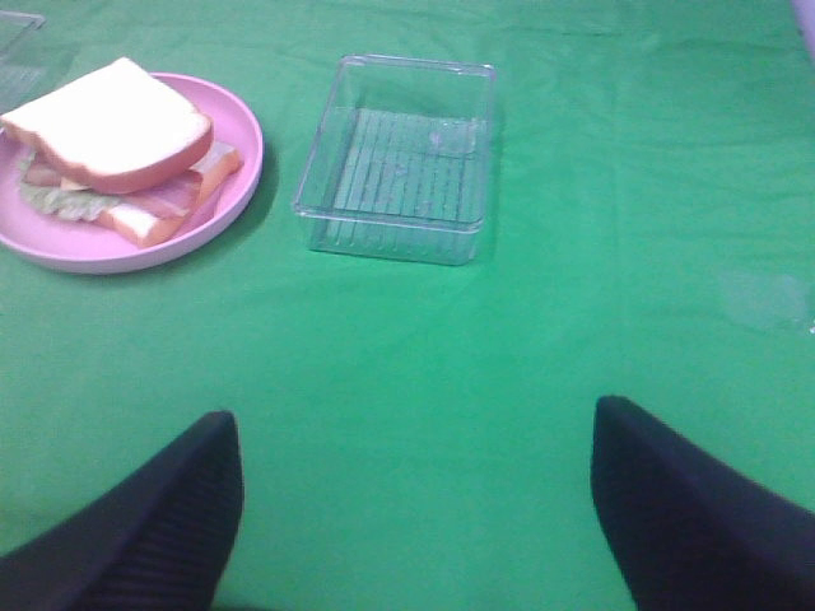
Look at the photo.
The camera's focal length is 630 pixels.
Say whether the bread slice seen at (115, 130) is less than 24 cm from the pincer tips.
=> no
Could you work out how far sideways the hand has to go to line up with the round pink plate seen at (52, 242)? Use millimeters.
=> left by 246 mm
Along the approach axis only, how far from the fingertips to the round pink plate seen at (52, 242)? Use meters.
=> 0.341 m
